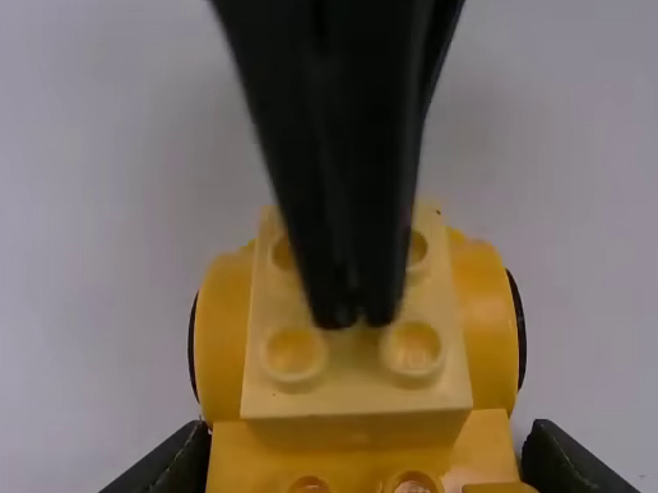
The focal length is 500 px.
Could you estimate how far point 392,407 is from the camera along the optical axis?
0.070m

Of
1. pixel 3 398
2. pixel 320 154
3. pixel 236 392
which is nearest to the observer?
pixel 320 154

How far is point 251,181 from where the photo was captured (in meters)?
0.145

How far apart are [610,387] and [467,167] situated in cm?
6.9

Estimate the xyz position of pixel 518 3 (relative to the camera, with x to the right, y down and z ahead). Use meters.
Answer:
(0.070, -0.090, 0.184)

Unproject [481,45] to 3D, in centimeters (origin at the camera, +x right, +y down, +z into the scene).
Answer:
(5.3, -6.9, 17.1)

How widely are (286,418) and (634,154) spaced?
0.416 feet

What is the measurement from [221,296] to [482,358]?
0.156ft

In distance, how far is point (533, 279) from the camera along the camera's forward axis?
0.120 m

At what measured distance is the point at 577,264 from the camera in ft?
0.396

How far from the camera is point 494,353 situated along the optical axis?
8.6 centimetres

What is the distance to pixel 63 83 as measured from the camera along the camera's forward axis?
6.98 inches

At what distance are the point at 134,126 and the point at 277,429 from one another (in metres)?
0.121

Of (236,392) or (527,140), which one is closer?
(236,392)

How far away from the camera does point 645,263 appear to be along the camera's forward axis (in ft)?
0.391

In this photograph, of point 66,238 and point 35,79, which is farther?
point 35,79

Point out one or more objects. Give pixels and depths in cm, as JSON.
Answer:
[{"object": "pale yellow brick", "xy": [356, 380], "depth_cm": 7.2}]

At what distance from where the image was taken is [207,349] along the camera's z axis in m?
0.087
